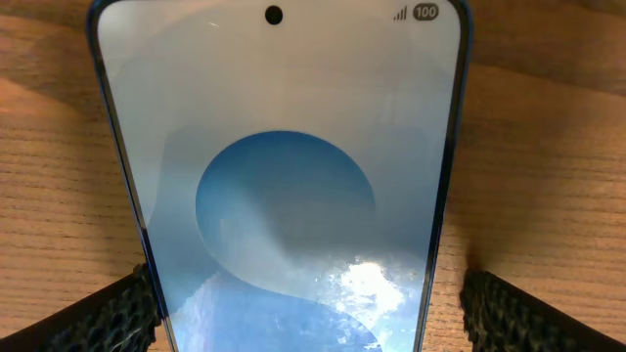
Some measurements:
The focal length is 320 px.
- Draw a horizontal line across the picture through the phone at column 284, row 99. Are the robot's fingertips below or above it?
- Below.
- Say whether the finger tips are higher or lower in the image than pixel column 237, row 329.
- Higher.
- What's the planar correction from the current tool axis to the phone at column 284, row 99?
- Left by 0.6 centimetres; up by 5.7 centimetres.
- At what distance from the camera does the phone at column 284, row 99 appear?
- 6.7 centimetres.
